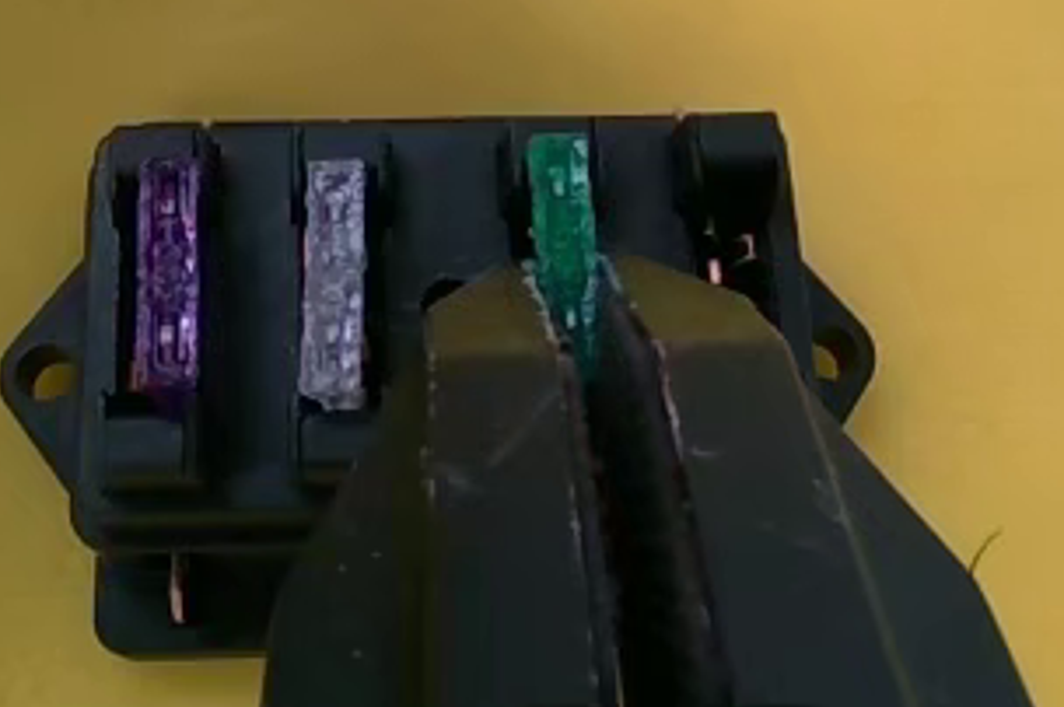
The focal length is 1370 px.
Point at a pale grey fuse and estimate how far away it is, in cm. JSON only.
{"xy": [334, 253], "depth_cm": 12.1}
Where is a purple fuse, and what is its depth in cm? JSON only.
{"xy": [162, 341], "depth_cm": 11.6}
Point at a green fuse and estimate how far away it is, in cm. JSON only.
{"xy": [561, 183], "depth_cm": 10.9}
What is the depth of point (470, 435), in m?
0.070
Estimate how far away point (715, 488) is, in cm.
6.8
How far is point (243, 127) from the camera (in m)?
0.129
